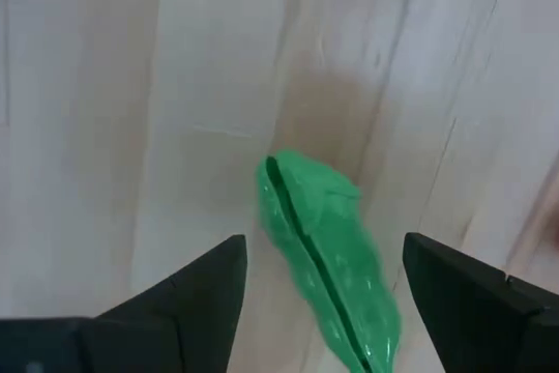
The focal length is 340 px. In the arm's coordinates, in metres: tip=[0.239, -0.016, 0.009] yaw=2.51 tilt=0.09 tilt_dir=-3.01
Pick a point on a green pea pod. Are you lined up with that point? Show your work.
Green pea pod: pixel (323, 244)
Where the gripper would land: (327, 246)
Error right in the picture: about -0.003 m
Error up in the picture: about 0.002 m
Picture right, in the arm's axes = (cos(yaw), sin(yaw)) = (cos(2.51), sin(2.51)) = (-0.807, 0.590)
Picture up, in the arm's axes = (-sin(yaw), cos(yaw)) = (-0.590, -0.807)
Move = error right * picture right + error up * picture up = -0.003 * (-0.807, 0.590) + 0.002 * (-0.590, -0.807) = (0.001, -0.003) m
New position = tip + move = (0.239, -0.016) + (0.001, -0.003) = (0.240, -0.019) m
Length of the move = sqrt(0.001^2 + (-0.003)^2) = 0.003 m
Lined up (within 0.02 m)? 0.003 < 0.02, so yes
